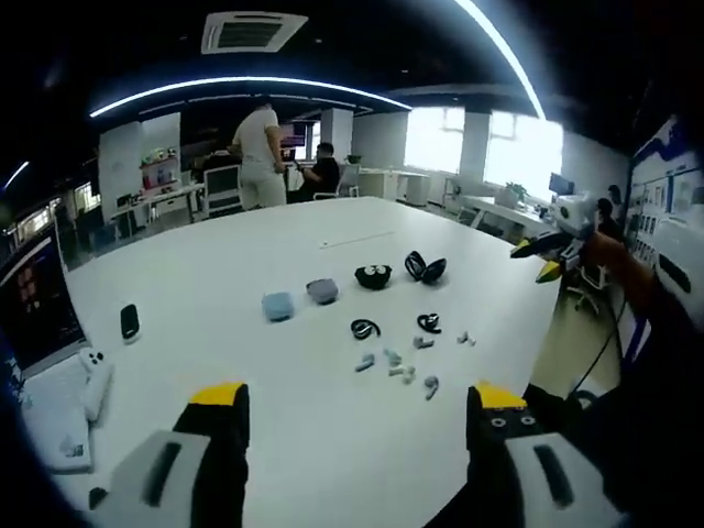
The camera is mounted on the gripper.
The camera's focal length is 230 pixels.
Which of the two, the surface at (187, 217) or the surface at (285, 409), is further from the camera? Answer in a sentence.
The surface at (187, 217) is deeper.
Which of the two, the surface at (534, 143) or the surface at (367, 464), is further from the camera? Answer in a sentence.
The surface at (534, 143) is deeper.
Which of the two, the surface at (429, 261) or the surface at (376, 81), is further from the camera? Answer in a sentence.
The surface at (376, 81) is deeper.
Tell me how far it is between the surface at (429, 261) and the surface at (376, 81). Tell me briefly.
Roughly 4.909 meters.
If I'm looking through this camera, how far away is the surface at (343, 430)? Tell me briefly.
Roughly 0.213 meters from the viewpoint.
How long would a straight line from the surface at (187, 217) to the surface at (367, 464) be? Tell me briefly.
Close to 3.057 meters.
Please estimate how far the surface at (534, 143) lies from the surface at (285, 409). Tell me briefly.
Best guess: 5.117 meters.
